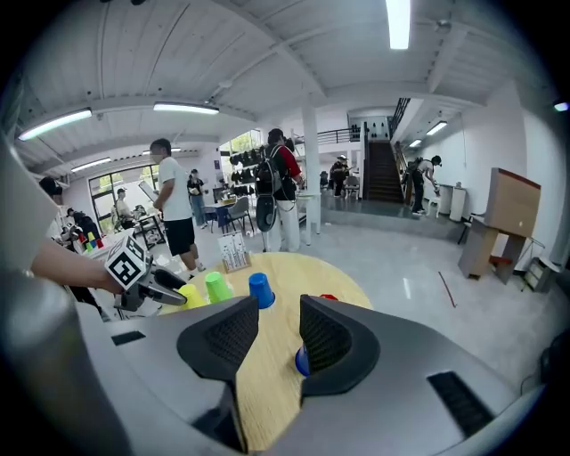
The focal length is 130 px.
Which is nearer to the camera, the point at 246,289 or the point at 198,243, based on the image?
the point at 246,289

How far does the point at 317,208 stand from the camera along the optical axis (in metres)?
2.242

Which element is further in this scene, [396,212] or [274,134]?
[396,212]

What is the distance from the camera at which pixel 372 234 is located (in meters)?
2.224

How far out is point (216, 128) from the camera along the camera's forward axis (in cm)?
310.1

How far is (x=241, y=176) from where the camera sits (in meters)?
3.196

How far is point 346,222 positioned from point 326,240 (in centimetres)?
93.0

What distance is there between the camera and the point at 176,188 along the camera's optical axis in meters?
1.054

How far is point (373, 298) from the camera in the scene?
1.037 meters

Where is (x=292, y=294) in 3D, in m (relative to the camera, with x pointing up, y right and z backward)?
(-0.184, 0.028, -0.363)

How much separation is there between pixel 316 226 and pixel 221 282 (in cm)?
221.2

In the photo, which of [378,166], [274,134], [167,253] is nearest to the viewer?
[274,134]

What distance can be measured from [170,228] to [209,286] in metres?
1.205

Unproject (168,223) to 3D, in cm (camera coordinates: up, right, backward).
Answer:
(5.6, -110.5, -108.1)

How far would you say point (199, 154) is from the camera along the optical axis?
14.255ft

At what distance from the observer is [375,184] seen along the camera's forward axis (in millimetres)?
3692

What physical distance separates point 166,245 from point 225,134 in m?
3.638

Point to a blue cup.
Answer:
(300, 361)
